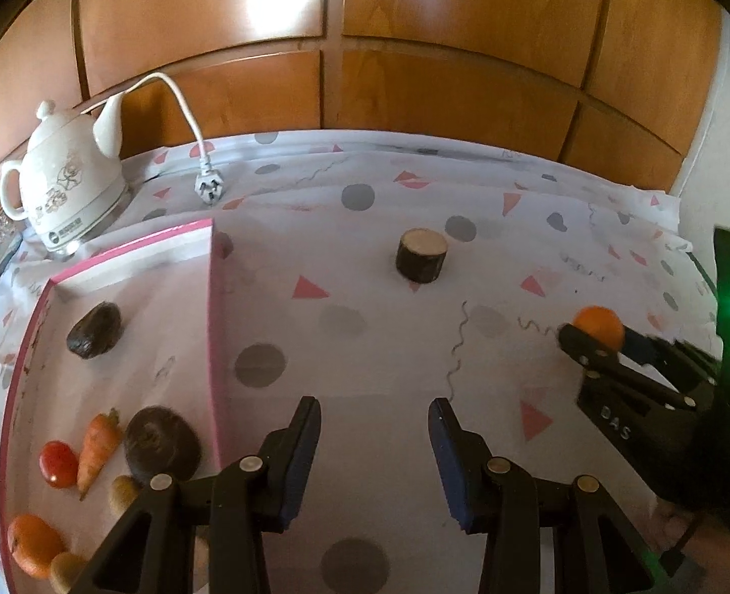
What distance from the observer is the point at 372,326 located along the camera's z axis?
190mm

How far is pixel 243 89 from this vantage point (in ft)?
1.028

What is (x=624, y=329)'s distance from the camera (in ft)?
0.488

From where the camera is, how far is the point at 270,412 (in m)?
0.145

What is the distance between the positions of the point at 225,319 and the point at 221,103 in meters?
0.322

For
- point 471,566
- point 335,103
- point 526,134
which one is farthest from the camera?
point 526,134

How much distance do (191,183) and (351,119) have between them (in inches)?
8.63

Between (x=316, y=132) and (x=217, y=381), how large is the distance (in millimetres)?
327

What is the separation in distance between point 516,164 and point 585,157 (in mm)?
167

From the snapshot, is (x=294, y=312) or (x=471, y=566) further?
(x=294, y=312)

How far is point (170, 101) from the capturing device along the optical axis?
29.7 cm

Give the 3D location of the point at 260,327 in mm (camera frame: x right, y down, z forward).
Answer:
(-63, 18, 181)

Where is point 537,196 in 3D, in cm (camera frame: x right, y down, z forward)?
(19.1, -11.5, 29.5)

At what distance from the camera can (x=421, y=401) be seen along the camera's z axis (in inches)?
6.18

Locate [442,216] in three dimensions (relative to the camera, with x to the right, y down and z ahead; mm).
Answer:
(73, -77, 279)

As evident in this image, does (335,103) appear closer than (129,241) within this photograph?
No

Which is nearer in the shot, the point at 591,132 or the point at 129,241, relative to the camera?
the point at 129,241

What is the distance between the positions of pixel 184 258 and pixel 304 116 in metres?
0.262

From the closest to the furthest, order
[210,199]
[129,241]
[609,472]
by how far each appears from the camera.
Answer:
[609,472] < [129,241] < [210,199]

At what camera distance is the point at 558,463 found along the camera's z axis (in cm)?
13.2

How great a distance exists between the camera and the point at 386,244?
0.811ft

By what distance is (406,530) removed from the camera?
10.9 centimetres

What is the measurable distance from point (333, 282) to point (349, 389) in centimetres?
8.1
